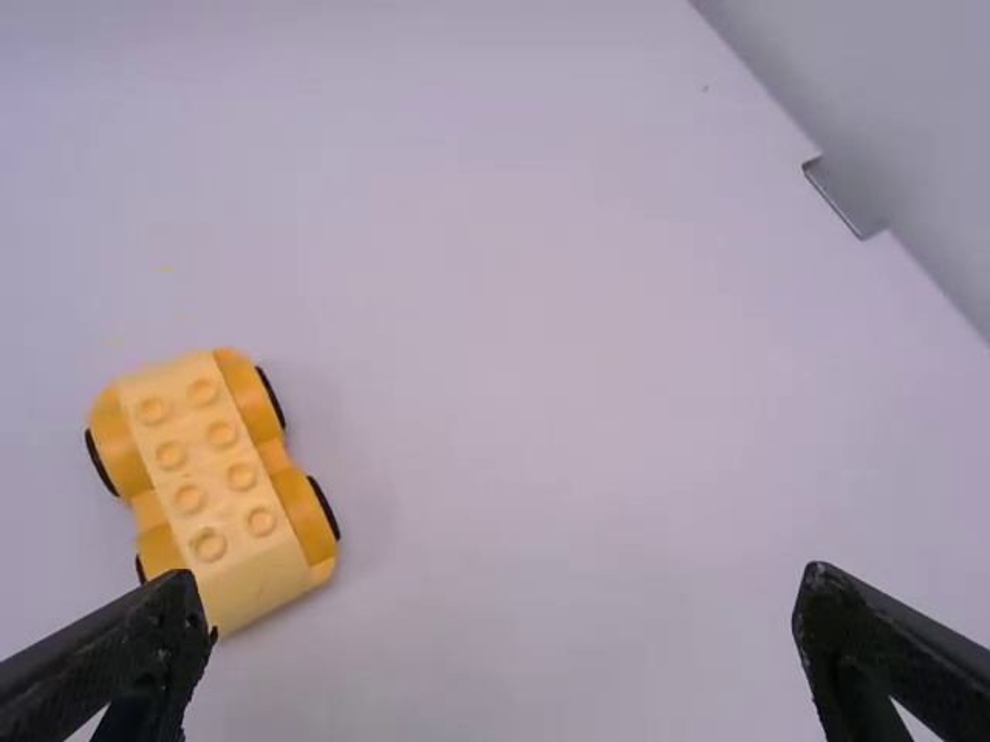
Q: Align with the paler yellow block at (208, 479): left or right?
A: Pretty sure it's left.
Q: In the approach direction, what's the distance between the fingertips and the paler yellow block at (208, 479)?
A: Roughly 8.4 centimeters ahead of the tips.
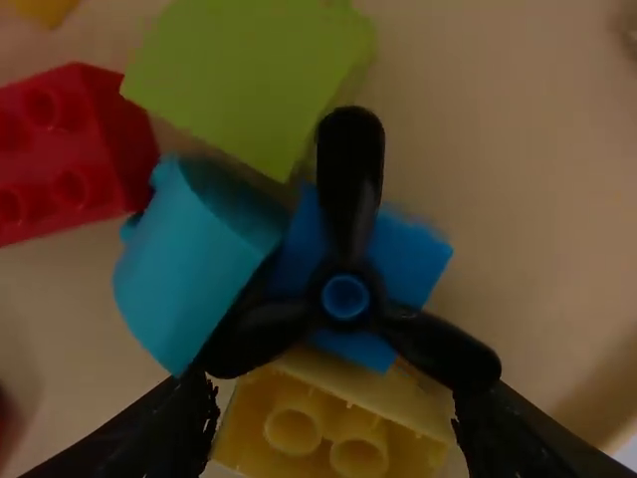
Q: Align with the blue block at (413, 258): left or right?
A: Pretty sure it's right.
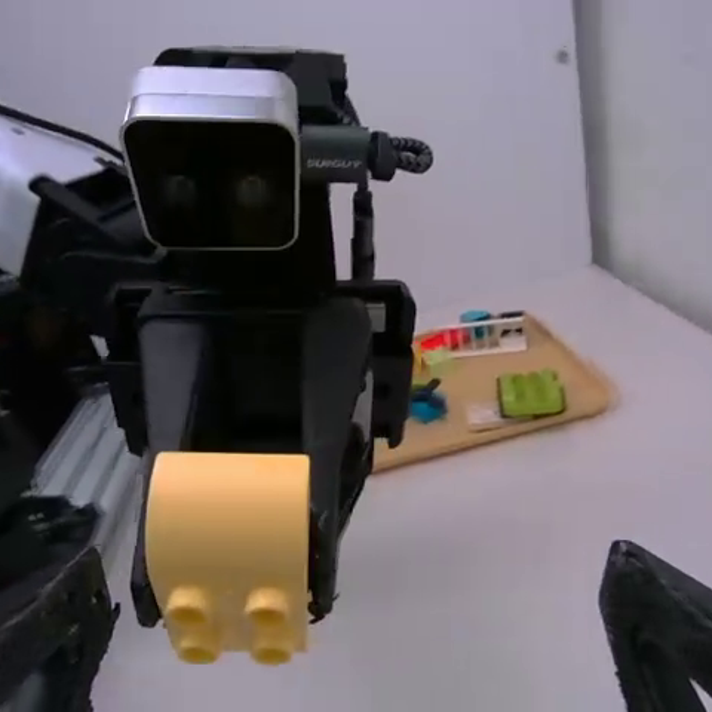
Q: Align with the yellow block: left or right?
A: Pretty sure it's left.
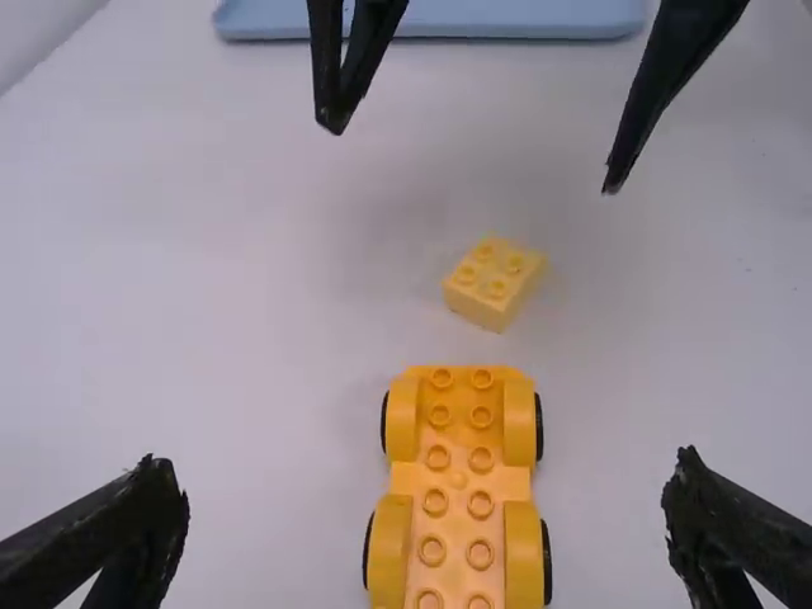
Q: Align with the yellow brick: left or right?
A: Pretty sure it's right.
